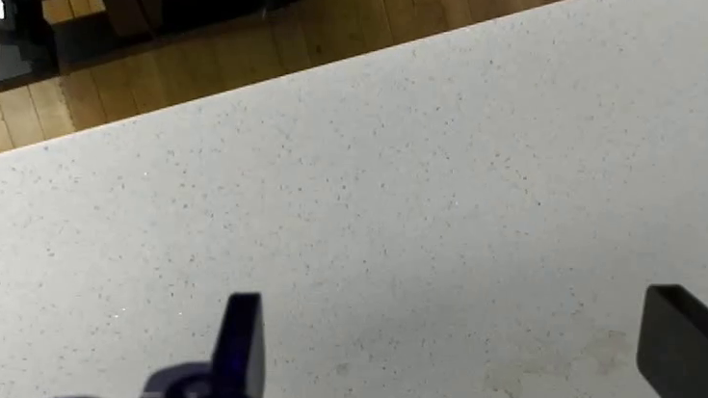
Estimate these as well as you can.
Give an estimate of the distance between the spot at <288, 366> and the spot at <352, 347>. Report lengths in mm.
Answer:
53 mm.
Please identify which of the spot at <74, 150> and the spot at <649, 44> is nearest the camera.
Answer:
The spot at <74, 150>.
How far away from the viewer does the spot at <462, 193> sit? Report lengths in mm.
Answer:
574 mm.
